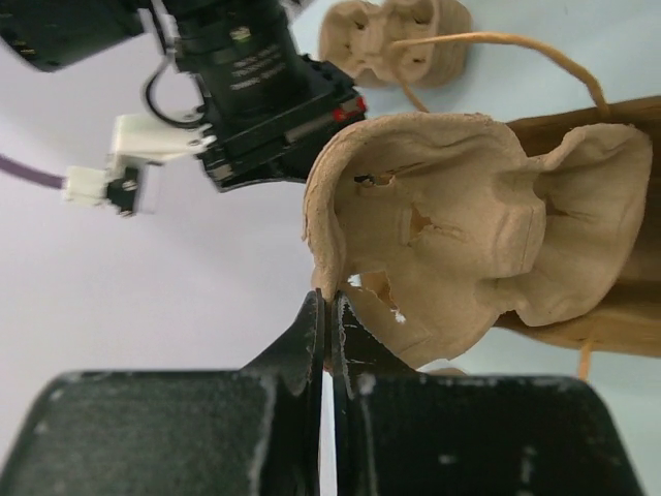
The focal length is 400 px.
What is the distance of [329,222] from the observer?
0.132m

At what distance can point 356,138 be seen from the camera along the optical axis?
123 mm

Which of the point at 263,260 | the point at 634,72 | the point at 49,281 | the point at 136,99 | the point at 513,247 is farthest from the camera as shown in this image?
the point at 263,260

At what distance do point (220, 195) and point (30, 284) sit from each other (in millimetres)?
321

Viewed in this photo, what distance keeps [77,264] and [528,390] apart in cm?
69.1

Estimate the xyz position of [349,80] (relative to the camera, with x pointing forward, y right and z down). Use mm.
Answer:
(236, 9, -100)

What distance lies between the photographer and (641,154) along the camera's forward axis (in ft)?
0.616

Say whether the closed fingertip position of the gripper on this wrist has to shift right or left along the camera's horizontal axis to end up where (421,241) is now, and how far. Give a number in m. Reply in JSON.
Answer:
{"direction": "right", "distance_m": 0.040}

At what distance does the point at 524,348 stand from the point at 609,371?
96 millimetres

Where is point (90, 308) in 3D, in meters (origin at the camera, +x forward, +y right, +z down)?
(0.601, -0.366, 0.086)

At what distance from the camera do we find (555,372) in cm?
48.3

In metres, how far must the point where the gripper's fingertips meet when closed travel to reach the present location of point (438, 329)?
0.047

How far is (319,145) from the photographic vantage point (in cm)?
25.2

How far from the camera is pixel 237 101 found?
0.728ft

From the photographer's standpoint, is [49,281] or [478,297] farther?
[49,281]

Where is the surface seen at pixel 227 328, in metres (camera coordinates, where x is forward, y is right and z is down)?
(0.729, -0.192, 0.139)

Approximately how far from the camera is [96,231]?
2.022 feet

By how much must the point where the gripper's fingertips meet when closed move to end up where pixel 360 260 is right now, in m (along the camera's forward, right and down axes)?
(0.019, 0.013, -0.014)

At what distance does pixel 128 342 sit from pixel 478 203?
2.047 feet

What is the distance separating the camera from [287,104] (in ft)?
0.745

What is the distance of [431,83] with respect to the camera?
0.525 metres

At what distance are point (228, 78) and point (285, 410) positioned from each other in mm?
206

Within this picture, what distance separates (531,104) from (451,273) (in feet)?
1.349

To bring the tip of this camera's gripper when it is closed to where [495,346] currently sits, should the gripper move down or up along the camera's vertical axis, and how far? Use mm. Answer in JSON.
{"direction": "down", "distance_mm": 111}

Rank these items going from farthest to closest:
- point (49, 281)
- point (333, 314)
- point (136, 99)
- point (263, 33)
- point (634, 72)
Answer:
point (136, 99) > point (49, 281) > point (634, 72) > point (263, 33) > point (333, 314)

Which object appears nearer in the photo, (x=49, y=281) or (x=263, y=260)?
(x=49, y=281)

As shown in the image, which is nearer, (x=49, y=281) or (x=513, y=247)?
(x=513, y=247)
